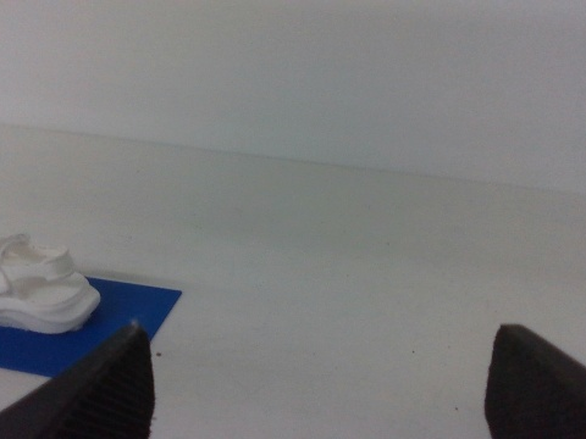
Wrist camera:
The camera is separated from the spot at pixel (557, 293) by 43.6 cm.
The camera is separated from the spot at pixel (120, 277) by 42.5 cm.
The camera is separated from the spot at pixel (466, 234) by 51.3 cm.
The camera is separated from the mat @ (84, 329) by 36.6 cm.
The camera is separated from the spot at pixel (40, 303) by 34.6 cm.
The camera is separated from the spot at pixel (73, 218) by 50.7 cm.
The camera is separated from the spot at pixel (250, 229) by 50.1 cm.
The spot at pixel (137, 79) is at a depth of 64.4 cm.
